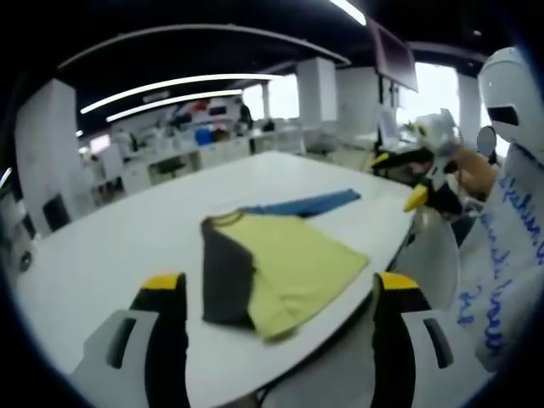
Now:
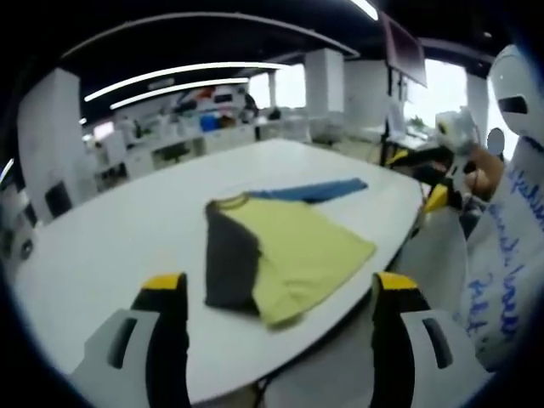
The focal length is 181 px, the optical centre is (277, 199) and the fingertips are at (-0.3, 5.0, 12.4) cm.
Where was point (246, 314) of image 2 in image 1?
[243, 329]
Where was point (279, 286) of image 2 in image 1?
[274, 301]
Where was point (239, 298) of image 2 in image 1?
[235, 314]
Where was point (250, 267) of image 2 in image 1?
[245, 283]
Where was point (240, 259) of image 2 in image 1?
[235, 276]
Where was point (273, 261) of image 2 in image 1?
[268, 276]
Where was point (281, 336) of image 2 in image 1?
[277, 349]
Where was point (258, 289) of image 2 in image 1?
[254, 304]
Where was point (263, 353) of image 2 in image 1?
[259, 365]
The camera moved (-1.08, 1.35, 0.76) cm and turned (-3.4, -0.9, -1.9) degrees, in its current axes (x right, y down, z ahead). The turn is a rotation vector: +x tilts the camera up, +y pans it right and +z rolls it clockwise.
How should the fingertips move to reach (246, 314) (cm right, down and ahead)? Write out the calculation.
Same point in image 1: (243, 329)
Lens distortion: too large to triangulate
Estimated depth: about 26.3 cm
Right of the camera: about -5.3 cm
Down from the camera: about 19.8 cm
Offset = (right, down, depth) - fingertips = (-5.3, 19.8, 26.3) - (-0.3, 5.0, 12.4) = (-5.0, 14.8, 13.9) cm
Is that point where the fingertips would close? no
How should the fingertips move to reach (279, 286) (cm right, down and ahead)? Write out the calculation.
Same point in image 1: (274, 301)
Lens distortion: too large to triangulate
Estimated depth: about 30.7 cm
Right of the camera: about 0.2 cm
Down from the camera: about 16.1 cm
Offset = (right, down, depth) - fingertips = (0.2, 16.1, 30.7) - (-0.3, 5.0, 12.4) = (0.5, 11.1, 18.3) cm
Is that point where the fingertips would close? no
